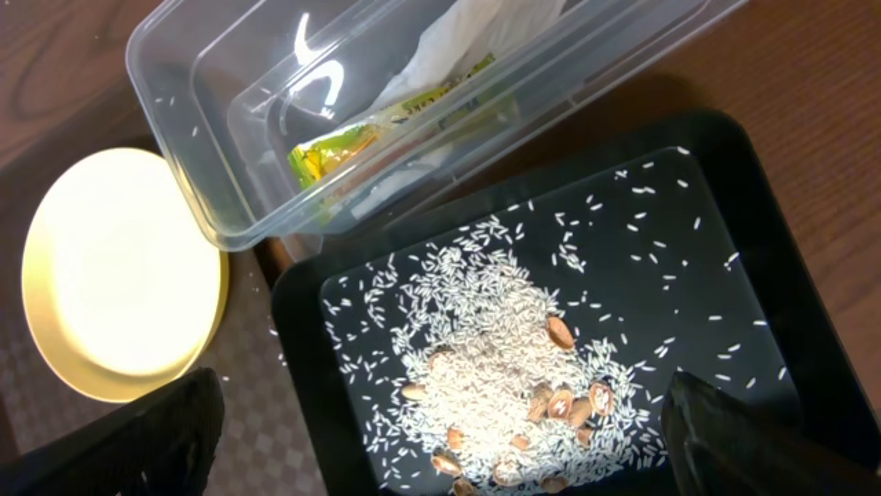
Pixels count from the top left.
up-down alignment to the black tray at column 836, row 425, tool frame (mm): down 95
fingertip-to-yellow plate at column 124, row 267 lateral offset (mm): left 244
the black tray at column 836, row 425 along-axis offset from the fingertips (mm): 87
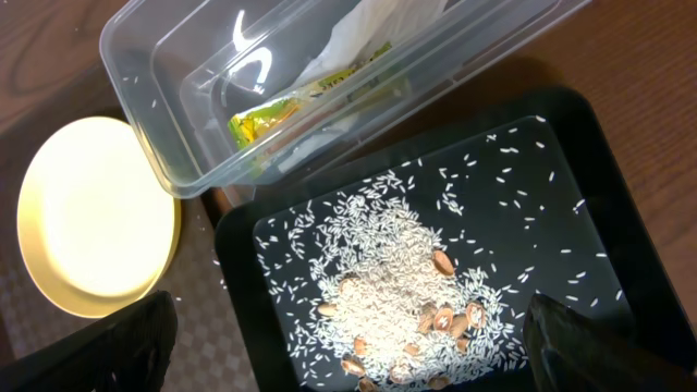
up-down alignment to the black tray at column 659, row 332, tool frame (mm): down 94
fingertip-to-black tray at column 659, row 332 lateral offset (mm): right 191
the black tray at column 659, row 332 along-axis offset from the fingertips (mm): 89
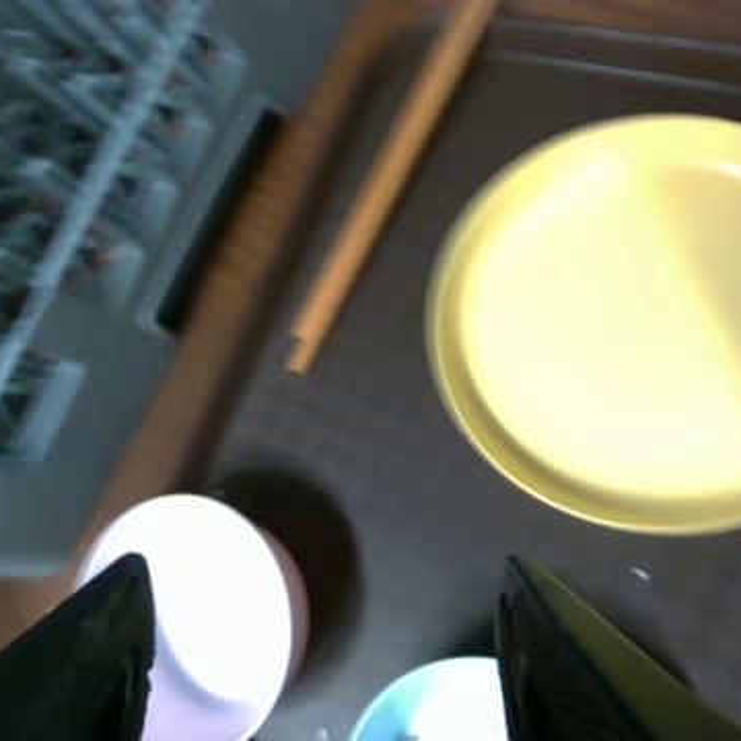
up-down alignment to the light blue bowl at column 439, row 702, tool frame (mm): down 168
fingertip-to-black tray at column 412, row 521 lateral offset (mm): right 45
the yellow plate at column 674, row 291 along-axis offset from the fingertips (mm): 217
